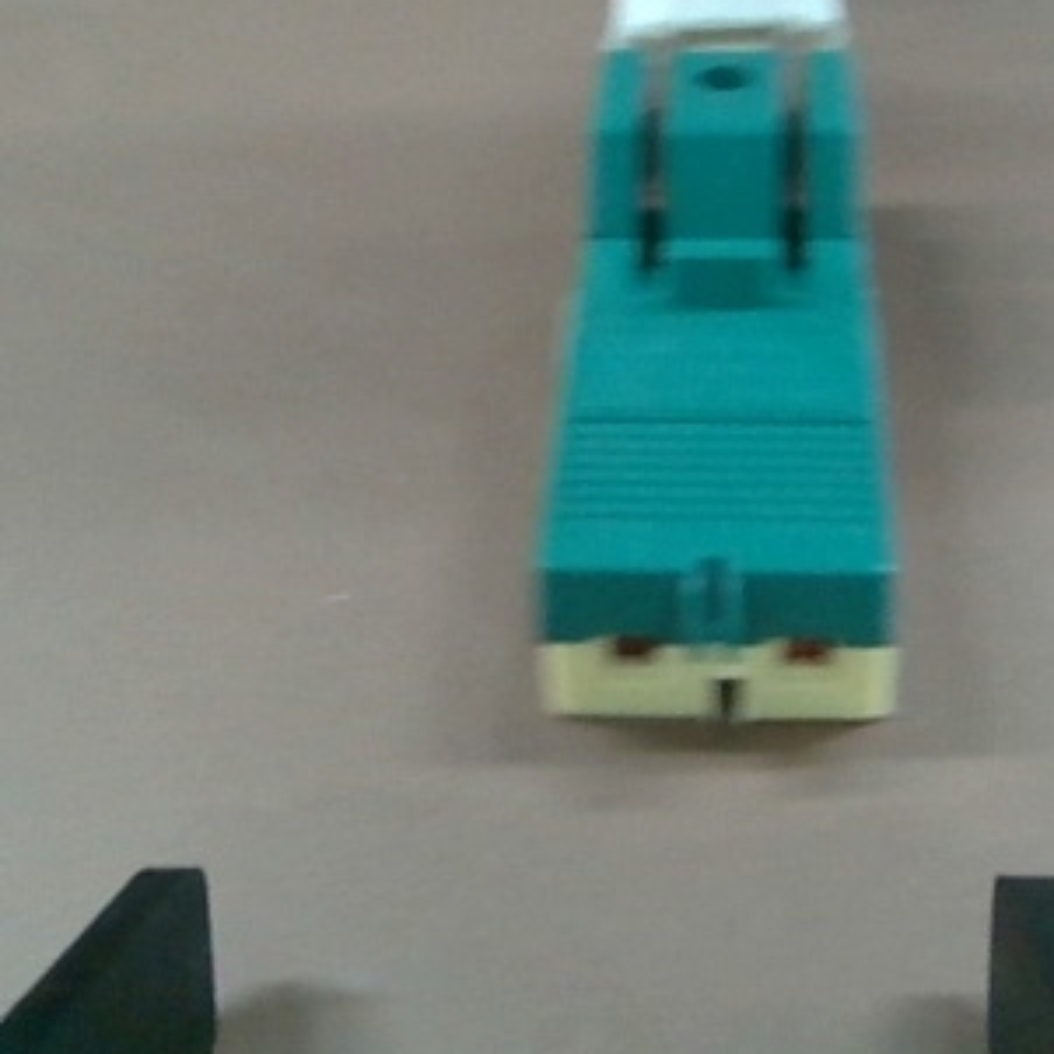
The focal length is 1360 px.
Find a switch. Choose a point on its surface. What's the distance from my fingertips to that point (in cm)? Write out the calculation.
Where the fingertips would meet: pixel (598, 955), depth: about 16.4 cm
Switch: pixel (723, 411), depth: about 18.0 cm
Forward = object depth - fingertip depth = 18.0 - 16.4 = 1.6 cm
Right of the fingertips: about 1.6 cm
Down from the fingertips: about -6.6 cm
Total distance = sqrt(forward^2 + right^2 + down^2) = sqrt(1.6^2 + 1.6^2 + (-6.6)^2) = 7.0 cm
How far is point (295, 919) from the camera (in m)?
0.160
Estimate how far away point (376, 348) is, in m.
0.244
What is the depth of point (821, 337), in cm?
19.1
